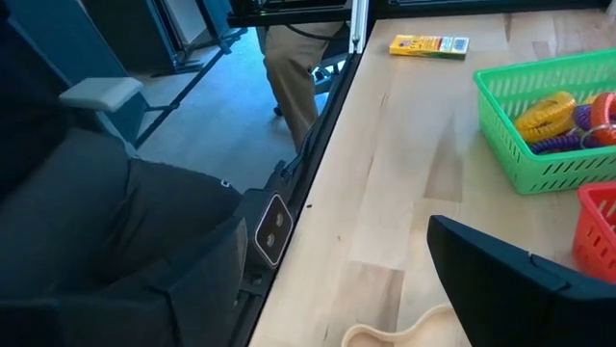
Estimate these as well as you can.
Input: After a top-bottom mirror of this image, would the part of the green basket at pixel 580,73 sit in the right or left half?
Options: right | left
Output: right
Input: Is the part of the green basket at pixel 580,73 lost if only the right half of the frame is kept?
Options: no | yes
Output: no
